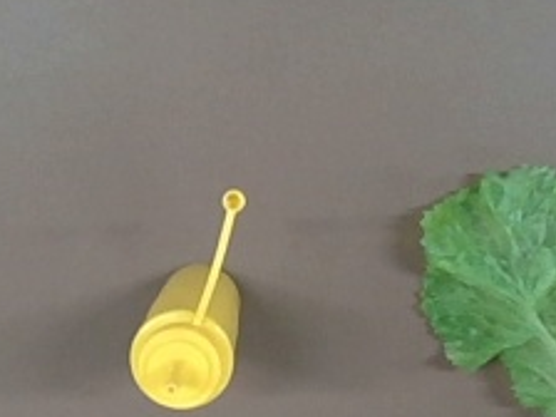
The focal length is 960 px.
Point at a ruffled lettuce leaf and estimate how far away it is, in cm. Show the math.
Position in the image: (522, 281)
Endpoints: (505, 171), (535, 413)
Apparent size = √((535 − 505)² + (413 − 171)²) = 244 px
True size ≈ 14.2 cm
Depth = focal length × true size ÷ apparent size = 960 × 14.2 ÷ 244 = 55.9 cm
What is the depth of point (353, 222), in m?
0.563
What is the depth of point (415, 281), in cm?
57.0
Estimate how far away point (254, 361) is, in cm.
58.5
